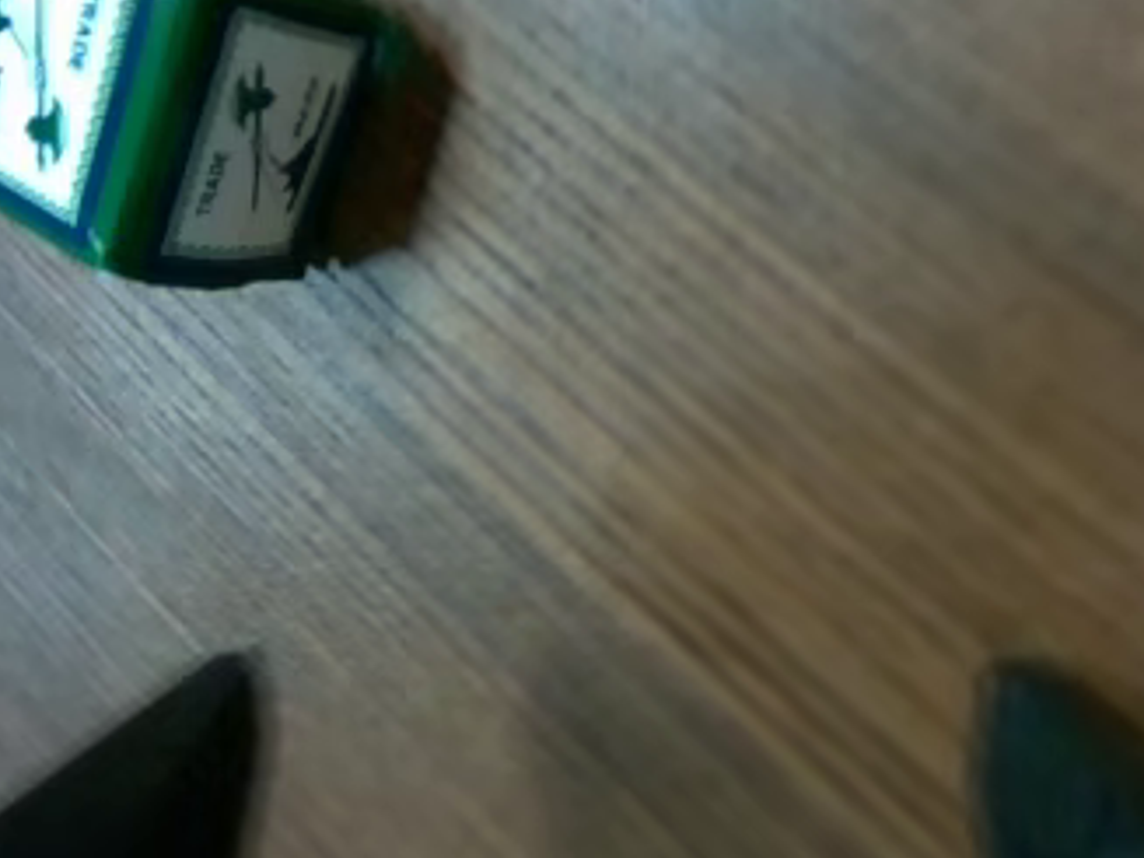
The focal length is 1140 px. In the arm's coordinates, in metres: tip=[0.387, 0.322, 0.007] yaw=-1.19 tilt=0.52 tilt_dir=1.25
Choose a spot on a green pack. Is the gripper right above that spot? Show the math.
Green pack: pixel (120, 57)
Spot straight below the gripper: (685, 640)
Error right in the picture ≈ -0.042 m
Error up in the picture ≈ 0.054 m
Picture right, in the arm's axes = (cos(yaw), sin(yaw)) = (cos(-1.19), sin(-1.19)) = (0.372, -0.928)
Picture up, in the arm's axes = (-sin(yaw), cos(yaw)) = (0.928, 0.372)
Move = error right · picture right + error up · picture up = -0.042 · (0.372, -0.928) + 0.054 · (0.928, 0.372) = (0.034, 0.059) m
New position = tip + move = (0.387, 0.322) + (0.034, 0.059) = (0.421, 0.381) m
Distance to move = √(0.034² + 0.059²) = 0.068 m
Lined up (within 0.02 m)? 0.068 ≥ 0.02, so no
